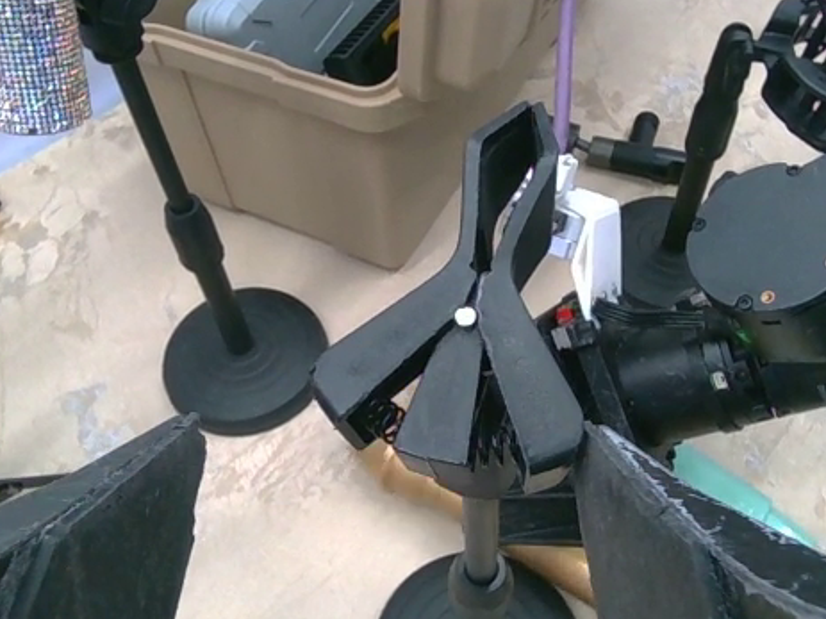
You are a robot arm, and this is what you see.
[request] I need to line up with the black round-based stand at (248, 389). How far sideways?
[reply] Left 4.2 inches
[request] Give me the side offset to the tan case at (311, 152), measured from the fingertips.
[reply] Left 2.6 inches
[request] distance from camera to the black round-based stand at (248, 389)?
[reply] 19.2 inches
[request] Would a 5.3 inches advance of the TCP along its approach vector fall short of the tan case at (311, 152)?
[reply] Yes
